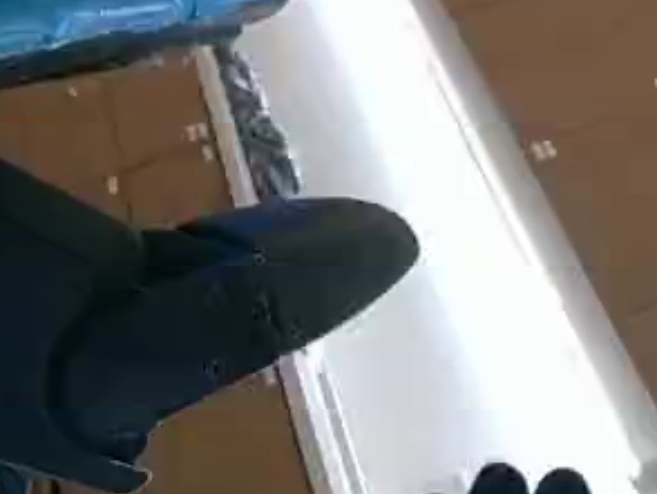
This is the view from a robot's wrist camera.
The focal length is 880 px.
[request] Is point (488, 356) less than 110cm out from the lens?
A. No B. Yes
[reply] A.
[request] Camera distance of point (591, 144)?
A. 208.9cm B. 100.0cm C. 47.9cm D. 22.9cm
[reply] A.
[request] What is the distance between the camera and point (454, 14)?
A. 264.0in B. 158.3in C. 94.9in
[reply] C.
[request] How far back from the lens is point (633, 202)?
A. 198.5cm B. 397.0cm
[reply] A.
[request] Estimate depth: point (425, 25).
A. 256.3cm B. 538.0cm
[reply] A.
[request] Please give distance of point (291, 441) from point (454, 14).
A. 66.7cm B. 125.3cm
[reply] B.
